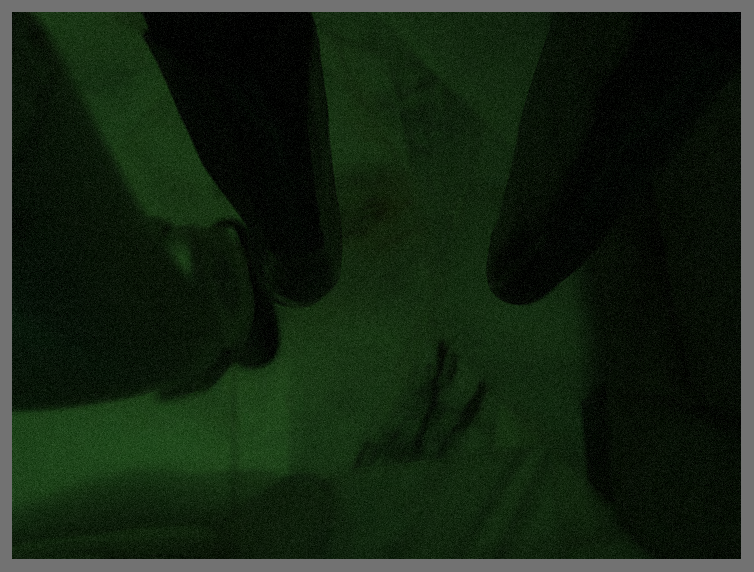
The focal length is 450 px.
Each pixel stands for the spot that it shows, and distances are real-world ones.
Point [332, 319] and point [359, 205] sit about 6.4 in from each other.
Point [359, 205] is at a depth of 24.7 in.
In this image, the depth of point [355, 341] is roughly 23.9 in.
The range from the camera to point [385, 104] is 25.7 in.
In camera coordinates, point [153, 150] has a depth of 23.0 in.
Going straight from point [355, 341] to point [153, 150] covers 14.4 in.
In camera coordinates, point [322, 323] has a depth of 23.7 in.
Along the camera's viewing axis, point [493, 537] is 24.4 in out.
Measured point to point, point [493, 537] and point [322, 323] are 15.0 in apart.
